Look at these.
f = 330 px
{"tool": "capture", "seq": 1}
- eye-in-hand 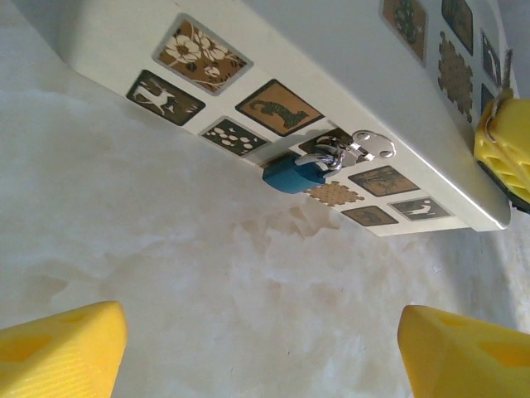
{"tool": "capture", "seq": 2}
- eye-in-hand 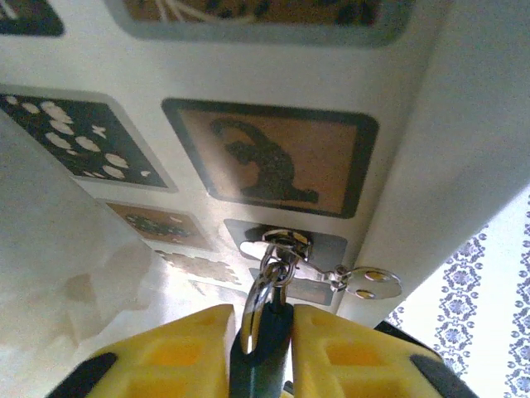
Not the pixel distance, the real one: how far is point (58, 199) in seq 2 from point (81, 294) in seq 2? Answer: About 2.9 cm.
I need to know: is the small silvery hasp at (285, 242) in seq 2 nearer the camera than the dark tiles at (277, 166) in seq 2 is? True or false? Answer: False.
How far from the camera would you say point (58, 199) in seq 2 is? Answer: About 7.6 cm.
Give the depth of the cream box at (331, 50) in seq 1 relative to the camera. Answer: About 10.8 cm.
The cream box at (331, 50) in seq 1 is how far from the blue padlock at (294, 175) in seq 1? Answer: About 7.4 cm.
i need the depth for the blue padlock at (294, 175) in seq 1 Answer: About 17.1 cm.
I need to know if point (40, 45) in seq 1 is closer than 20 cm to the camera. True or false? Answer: True.
